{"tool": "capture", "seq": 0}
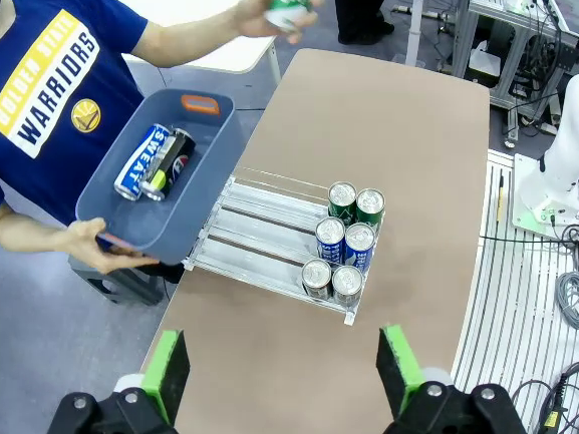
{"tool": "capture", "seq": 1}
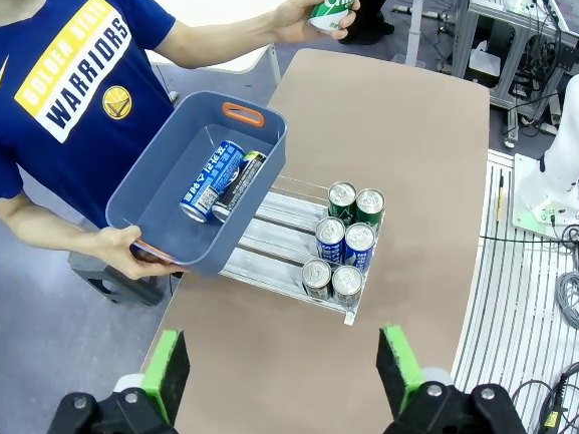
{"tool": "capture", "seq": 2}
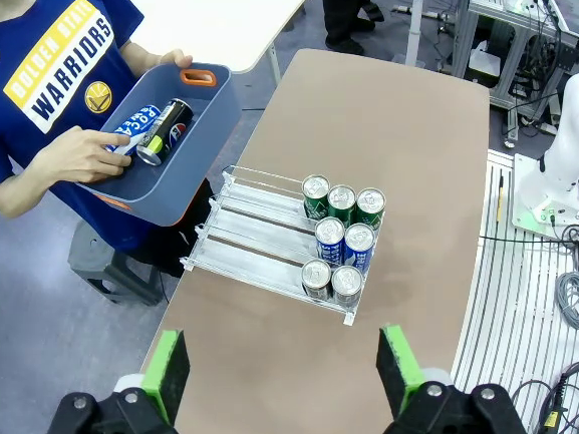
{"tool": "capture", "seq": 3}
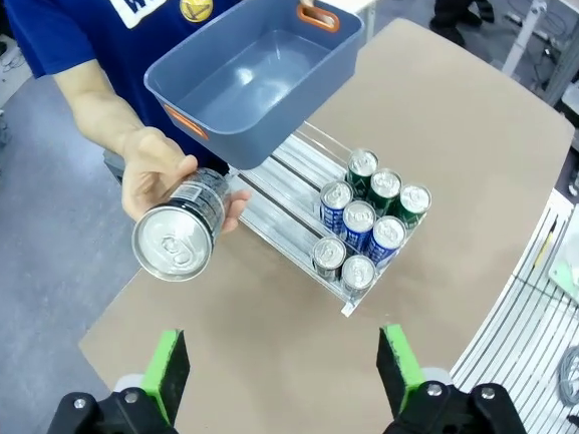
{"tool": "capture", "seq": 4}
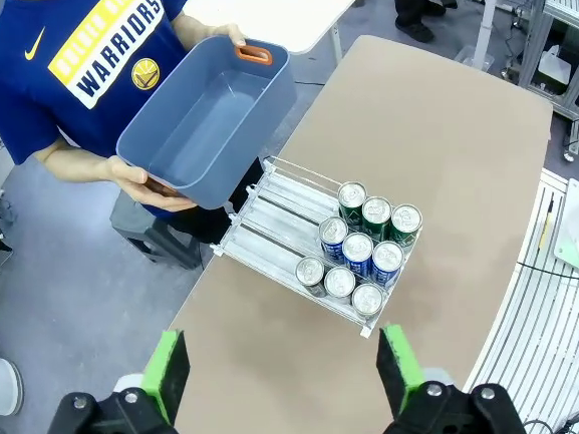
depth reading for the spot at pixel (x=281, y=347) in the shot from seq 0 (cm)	67.7
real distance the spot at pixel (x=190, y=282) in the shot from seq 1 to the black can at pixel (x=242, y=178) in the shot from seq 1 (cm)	31.4
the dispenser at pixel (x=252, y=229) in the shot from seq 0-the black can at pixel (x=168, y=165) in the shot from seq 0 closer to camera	black can
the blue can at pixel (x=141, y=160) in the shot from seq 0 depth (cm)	62.5
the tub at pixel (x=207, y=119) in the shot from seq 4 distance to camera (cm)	63.4
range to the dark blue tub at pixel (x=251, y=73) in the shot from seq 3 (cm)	55.2
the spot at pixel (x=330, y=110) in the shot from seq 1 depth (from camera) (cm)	92.1
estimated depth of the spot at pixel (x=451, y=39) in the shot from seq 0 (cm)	230.9
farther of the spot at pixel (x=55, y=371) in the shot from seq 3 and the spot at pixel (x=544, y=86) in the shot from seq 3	spot at pixel (x=544, y=86) in the shot from seq 3
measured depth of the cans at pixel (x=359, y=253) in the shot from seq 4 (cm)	58.4
